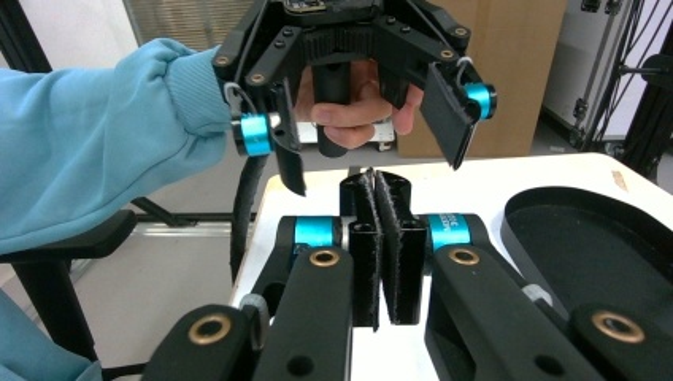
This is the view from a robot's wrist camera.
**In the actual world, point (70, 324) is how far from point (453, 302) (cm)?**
65.8 centimetres.

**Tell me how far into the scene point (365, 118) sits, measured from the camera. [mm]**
216 millimetres.

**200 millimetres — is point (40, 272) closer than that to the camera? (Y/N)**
N.

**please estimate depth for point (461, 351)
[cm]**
6.7 centimetres.

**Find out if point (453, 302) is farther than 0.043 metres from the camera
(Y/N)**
Y.

